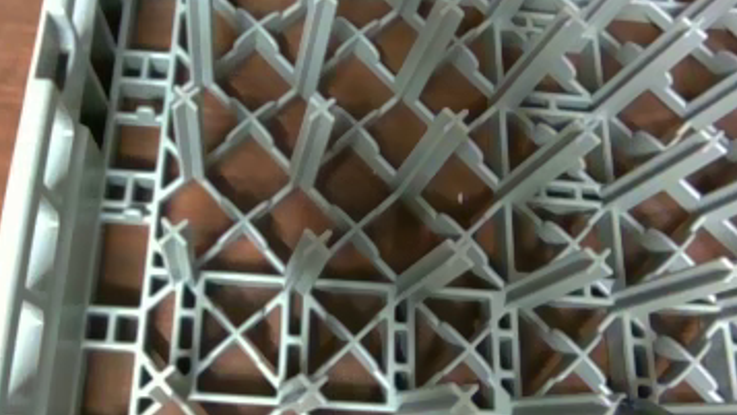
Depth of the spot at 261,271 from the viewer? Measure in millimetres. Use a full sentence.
The spot at 261,271 sits 320 millimetres from the camera.
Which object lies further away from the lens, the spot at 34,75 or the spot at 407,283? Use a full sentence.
Of the spot at 34,75 and the spot at 407,283, the one with the larger depth is the spot at 407,283.
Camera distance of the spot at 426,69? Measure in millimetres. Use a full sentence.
From the lens, the spot at 426,69 is about 331 millimetres away.
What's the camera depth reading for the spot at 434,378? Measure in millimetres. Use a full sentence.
The depth of the spot at 434,378 is 311 millimetres.
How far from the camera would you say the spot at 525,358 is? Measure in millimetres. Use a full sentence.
Seen from the camera, the spot at 525,358 lies at a depth of 331 millimetres.
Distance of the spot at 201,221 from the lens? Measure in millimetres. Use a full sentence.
Along the camera's viewing axis, the spot at 201,221 is 323 millimetres out.
